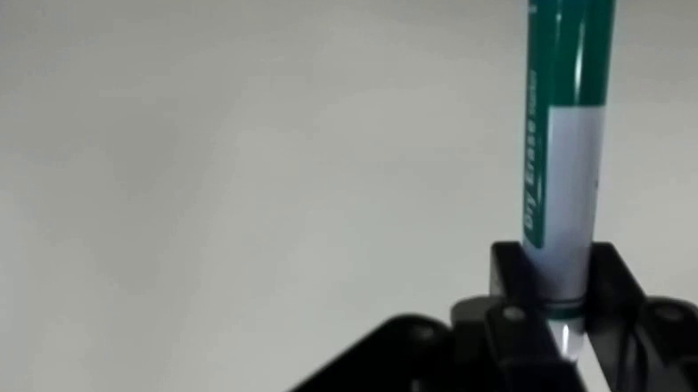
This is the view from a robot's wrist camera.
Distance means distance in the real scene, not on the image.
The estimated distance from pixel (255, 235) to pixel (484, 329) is 386 millimeters.
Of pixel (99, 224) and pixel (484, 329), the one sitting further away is pixel (99, 224).
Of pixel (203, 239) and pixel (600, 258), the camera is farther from pixel (203, 239).
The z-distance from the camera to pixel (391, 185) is 480 millimeters.
